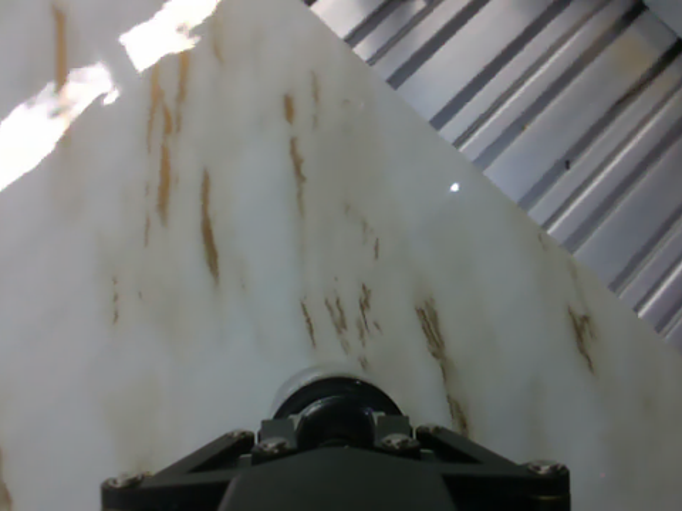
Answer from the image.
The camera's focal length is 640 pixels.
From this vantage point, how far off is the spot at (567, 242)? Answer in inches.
16.5 inches.
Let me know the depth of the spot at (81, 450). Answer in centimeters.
37.1 centimeters.
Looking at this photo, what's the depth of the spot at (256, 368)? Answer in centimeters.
38.7 centimeters.
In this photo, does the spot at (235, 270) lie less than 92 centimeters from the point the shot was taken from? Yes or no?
Yes.
